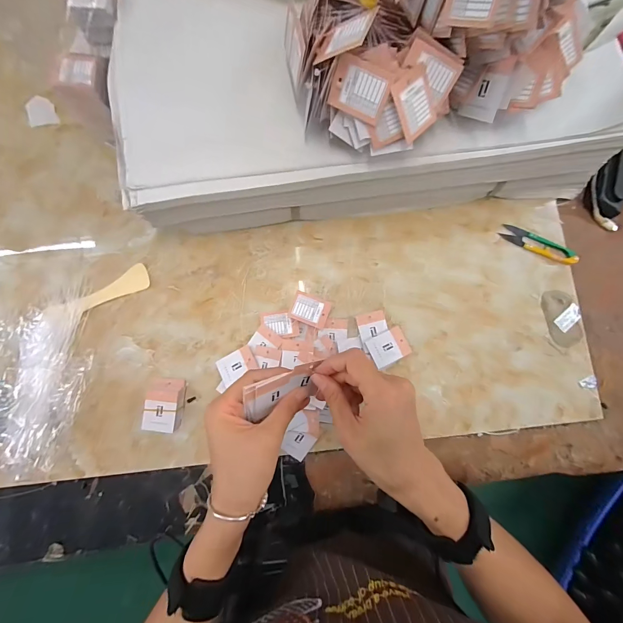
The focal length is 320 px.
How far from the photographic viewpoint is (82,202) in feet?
1.466

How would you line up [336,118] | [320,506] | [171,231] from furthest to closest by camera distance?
1. [171,231]
2. [320,506]
3. [336,118]

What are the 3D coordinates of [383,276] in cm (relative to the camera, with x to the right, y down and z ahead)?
(9.8, -4.8, 43.4)

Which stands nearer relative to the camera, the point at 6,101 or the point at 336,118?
the point at 336,118

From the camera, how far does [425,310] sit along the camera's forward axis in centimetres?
42.8

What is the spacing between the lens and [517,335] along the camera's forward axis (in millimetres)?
425

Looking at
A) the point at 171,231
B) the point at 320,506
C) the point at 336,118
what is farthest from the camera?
the point at 171,231

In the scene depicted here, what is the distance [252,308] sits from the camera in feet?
1.408

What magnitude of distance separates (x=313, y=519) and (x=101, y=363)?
33.7 cm

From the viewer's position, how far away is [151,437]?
0.407 m

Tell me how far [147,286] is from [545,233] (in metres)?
0.546

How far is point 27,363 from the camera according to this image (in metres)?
0.368

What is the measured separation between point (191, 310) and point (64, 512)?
30.5 centimetres

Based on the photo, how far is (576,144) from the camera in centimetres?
34.6

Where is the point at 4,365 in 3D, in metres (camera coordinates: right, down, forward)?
(-0.354, 0.062, 0.369)

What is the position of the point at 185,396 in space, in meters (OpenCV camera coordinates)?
(-0.161, 0.108, 0.409)

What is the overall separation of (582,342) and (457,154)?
298 mm

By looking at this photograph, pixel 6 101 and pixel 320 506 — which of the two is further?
pixel 6 101

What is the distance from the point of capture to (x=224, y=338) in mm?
423

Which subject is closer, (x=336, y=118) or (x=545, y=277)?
(x=336, y=118)

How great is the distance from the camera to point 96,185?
45.2cm

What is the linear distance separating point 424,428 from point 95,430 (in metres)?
0.422

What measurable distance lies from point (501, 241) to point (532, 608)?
394 millimetres
